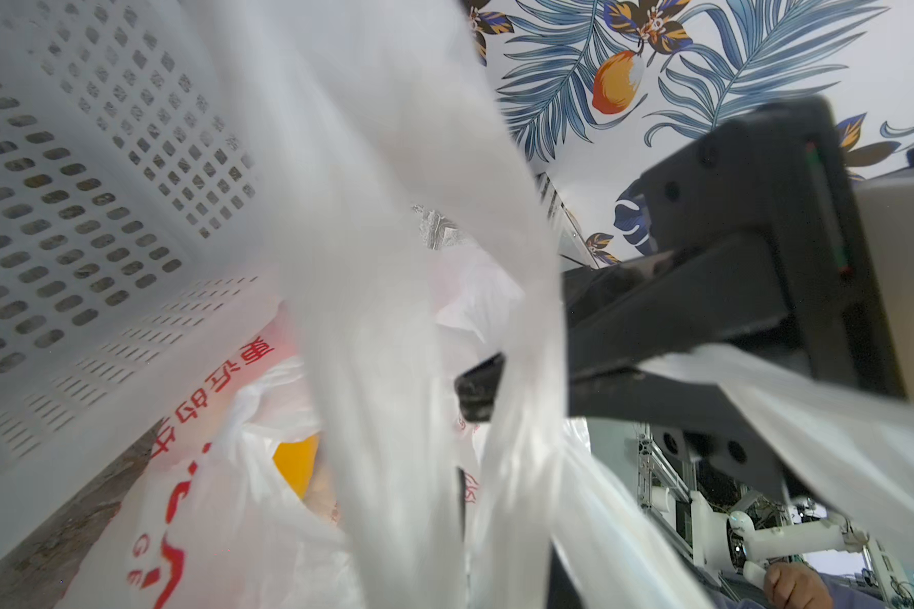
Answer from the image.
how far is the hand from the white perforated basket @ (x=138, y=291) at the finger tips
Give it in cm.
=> I estimate 24.6 cm.
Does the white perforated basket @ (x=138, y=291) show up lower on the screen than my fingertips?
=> No.
